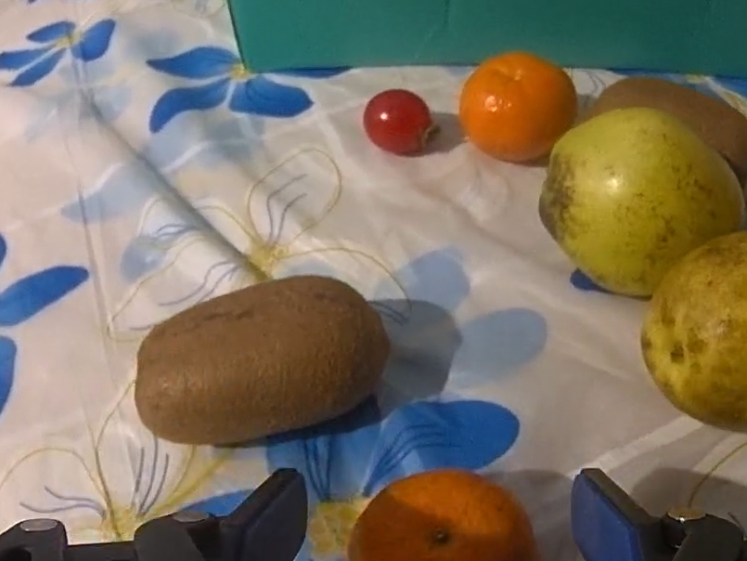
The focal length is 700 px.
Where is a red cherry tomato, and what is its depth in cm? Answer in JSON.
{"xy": [396, 119], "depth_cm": 26.6}
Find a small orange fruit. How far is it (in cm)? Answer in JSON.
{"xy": [443, 551], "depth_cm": 14.3}
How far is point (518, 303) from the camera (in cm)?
22.6
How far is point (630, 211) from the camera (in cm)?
19.1
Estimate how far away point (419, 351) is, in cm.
21.6
